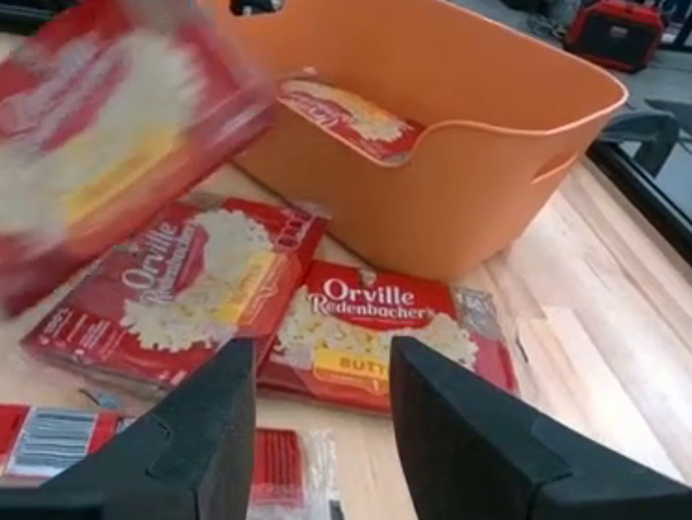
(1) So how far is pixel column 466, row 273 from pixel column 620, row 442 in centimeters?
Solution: Roughly 13.1 centimeters.
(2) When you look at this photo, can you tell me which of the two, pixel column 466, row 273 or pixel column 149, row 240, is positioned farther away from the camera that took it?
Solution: The more distant is pixel column 466, row 273.
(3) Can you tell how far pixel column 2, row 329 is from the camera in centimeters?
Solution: 27.5 centimeters, roughly.
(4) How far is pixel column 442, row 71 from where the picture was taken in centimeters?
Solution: Roughly 49.6 centimeters.
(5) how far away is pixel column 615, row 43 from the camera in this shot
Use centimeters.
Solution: It's about 357.1 centimeters away.
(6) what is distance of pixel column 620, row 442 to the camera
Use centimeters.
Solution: Roughly 32.8 centimeters from the viewpoint.
